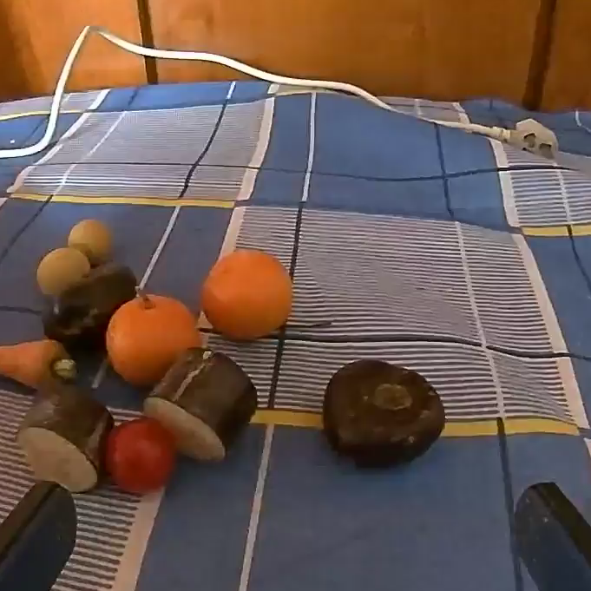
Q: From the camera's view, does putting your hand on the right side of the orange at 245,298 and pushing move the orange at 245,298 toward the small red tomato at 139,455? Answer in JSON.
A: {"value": "yes"}
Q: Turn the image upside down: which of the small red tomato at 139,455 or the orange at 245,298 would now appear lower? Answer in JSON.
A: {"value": "the orange"}
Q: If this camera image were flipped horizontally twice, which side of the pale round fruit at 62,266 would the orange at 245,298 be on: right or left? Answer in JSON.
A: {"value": "right"}
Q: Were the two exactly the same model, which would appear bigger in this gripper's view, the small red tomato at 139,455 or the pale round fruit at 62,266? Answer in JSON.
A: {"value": "the small red tomato"}
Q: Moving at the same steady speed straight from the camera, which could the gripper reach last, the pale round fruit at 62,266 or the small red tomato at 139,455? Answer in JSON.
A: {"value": "the pale round fruit"}
